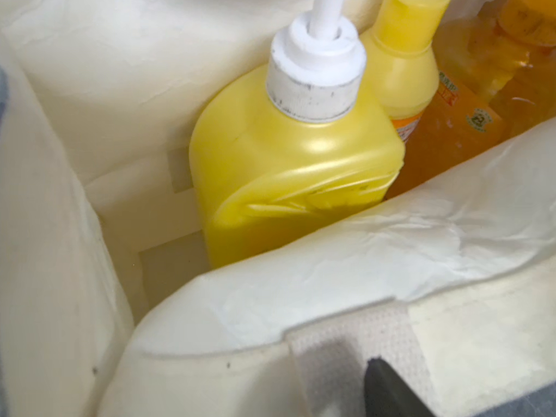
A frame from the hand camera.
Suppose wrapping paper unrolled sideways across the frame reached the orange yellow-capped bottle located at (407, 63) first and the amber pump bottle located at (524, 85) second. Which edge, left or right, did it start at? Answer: left
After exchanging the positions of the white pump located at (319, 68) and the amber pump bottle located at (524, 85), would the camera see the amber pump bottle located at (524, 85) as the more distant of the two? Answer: no
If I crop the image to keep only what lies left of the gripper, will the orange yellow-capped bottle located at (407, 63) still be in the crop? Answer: no
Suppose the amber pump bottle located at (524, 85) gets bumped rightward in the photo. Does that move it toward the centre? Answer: no
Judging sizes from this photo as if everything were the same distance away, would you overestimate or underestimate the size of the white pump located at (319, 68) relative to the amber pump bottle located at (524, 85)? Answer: overestimate
